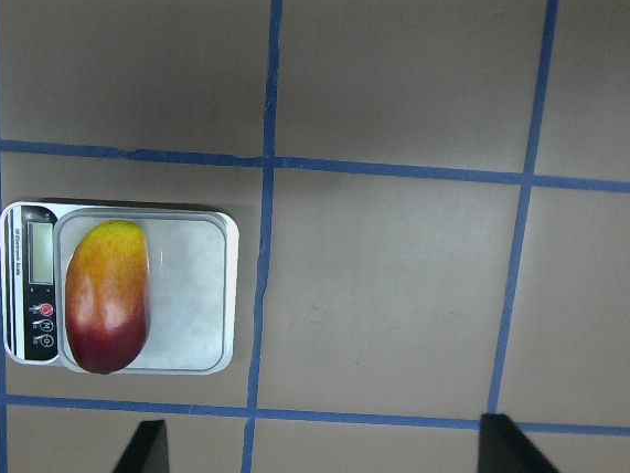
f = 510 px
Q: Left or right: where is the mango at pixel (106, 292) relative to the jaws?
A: left
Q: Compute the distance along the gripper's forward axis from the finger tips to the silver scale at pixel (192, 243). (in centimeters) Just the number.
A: 27.6
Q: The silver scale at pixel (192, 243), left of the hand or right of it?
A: left
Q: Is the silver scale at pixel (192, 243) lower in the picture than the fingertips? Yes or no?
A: no
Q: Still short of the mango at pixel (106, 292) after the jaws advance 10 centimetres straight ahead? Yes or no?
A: yes
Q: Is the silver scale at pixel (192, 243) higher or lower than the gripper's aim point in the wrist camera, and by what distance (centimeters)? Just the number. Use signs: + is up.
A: 2.8
